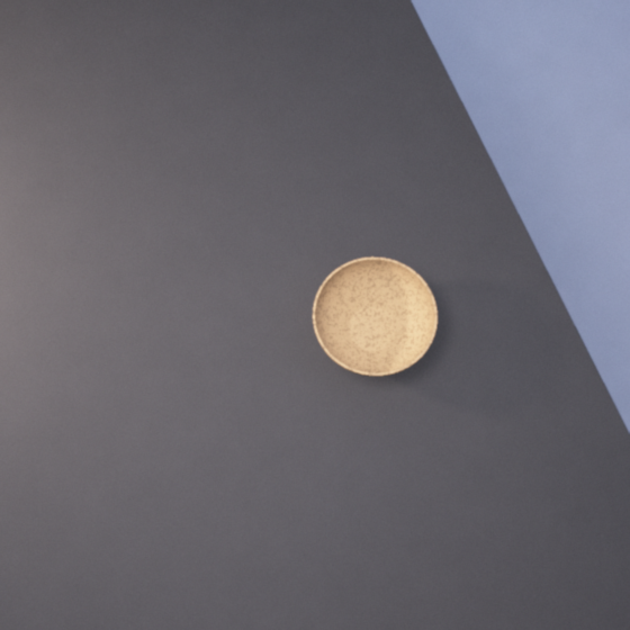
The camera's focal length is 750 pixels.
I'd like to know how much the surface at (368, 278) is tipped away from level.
50°.
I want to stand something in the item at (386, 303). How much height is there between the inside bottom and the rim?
0.058 metres.
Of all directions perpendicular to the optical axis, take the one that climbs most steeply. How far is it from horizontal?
18°.
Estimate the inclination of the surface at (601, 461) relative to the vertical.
90°.
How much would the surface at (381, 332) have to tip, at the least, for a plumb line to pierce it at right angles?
0°.
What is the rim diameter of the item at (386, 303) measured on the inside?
0.149 metres.
